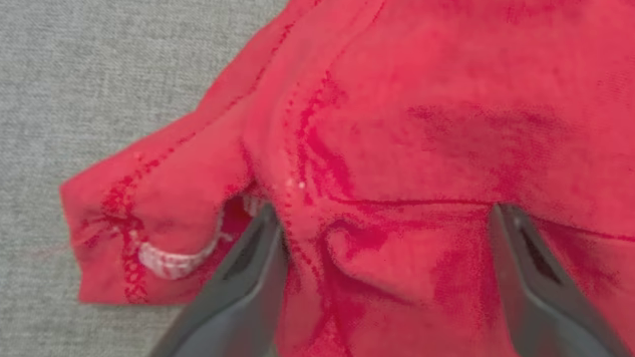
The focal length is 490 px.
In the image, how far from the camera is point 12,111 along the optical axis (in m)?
0.146

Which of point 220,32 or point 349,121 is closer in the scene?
point 349,121

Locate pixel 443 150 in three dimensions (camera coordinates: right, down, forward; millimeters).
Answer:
(27, -6, 103)

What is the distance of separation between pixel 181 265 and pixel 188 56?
75mm

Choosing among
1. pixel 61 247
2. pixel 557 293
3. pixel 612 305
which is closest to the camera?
pixel 557 293

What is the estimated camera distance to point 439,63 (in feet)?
0.350

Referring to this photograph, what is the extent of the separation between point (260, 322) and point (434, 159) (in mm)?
49

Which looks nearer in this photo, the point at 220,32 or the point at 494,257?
the point at 494,257

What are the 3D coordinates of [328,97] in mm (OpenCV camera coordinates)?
(3, -18, 108)

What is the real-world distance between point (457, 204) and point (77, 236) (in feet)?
0.287

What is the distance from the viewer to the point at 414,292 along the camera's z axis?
10.3 centimetres

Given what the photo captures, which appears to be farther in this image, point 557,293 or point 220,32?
point 220,32

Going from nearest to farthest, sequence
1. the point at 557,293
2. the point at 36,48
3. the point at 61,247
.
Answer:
1. the point at 557,293
2. the point at 61,247
3. the point at 36,48

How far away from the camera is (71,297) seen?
123 millimetres

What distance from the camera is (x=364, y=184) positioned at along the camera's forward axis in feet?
0.341

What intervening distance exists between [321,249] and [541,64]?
0.200 feet

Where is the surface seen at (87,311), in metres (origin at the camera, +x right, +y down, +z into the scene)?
(-0.055, 0.032, 0.122)

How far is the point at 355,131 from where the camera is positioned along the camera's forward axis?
10.4cm

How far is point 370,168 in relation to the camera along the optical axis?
0.104 m

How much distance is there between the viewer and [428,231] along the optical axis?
10.5 cm

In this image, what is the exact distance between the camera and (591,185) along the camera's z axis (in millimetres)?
96

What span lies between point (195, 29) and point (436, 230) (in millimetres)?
108

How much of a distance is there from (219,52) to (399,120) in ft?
0.269
